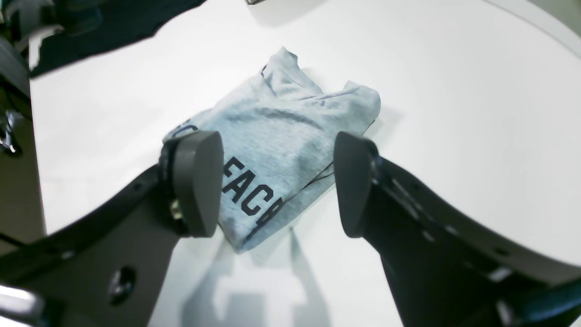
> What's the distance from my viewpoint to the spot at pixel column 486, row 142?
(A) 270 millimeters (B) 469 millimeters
(A)
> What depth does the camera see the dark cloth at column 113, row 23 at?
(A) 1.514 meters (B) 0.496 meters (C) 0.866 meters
(B)
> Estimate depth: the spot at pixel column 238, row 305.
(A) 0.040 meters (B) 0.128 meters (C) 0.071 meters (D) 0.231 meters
(D)
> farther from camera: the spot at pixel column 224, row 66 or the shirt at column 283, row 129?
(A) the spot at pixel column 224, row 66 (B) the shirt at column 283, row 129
(A)
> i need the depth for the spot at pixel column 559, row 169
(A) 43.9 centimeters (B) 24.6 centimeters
(B)
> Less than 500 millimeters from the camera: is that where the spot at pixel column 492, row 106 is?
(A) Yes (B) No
(A)
